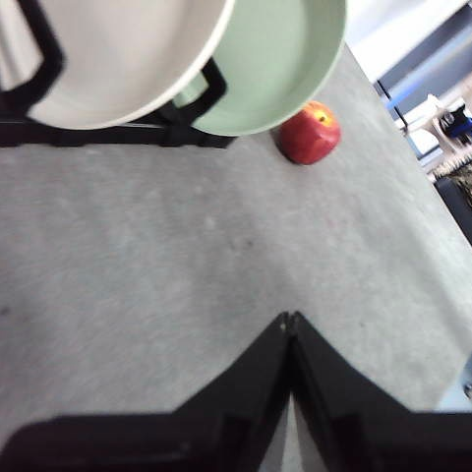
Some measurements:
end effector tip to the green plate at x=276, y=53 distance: 34.6 centimeters.
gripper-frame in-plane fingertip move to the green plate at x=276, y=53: Left: 1.3 centimeters, then up: 8.4 centimeters.
